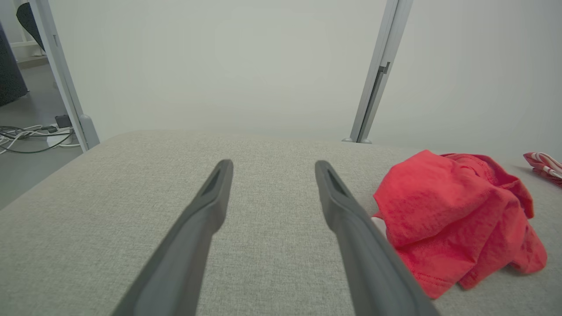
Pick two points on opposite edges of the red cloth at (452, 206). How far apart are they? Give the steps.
Real span ≈ 12.8 cm
Edge pixels: (439, 155), (474, 286)
Span in the image = √((474 - 439)² + (286 - 155)²) = 136 px
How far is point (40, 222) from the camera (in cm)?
23.2
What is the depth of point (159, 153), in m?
0.37
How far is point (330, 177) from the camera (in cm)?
9.1
